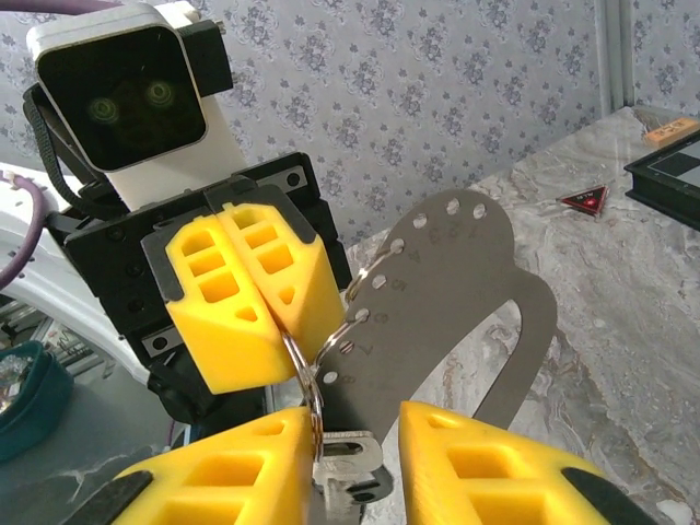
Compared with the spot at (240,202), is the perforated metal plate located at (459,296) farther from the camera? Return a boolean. False
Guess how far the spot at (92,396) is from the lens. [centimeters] 69.7 centimeters
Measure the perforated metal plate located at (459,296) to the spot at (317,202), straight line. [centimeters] 9.6 centimeters
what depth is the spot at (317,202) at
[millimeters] 195 millimeters
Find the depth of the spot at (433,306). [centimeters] 11.8 centimeters
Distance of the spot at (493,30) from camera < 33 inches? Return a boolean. True
